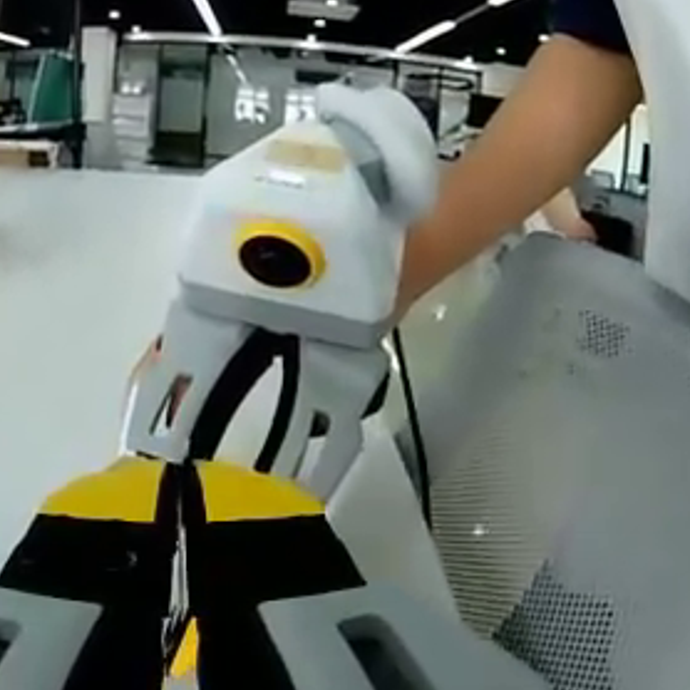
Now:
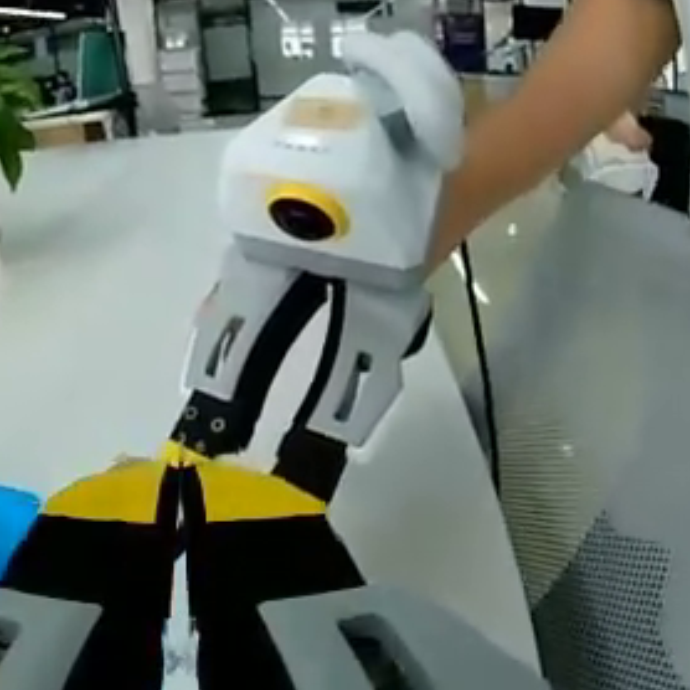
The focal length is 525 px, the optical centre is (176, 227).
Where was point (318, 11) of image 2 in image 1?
[277, 76]
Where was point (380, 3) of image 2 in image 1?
[339, 77]
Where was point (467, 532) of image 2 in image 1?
[398, 575]
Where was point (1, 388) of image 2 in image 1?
out of view
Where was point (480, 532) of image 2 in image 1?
[412, 576]
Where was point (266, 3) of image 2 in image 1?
[227, 62]
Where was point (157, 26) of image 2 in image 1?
[116, 68]
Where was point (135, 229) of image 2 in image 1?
[66, 250]
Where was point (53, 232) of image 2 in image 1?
out of view
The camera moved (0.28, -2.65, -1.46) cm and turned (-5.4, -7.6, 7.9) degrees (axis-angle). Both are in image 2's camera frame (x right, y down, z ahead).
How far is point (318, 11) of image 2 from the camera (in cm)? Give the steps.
Match in image 1: (277, 76)
Lens distortion: too large to triangulate
Depth ≈ 499.5 cm
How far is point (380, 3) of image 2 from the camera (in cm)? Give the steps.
Match in image 1: (339, 77)
Lens distortion: too large to triangulate
Depth ≈ 489.8 cm
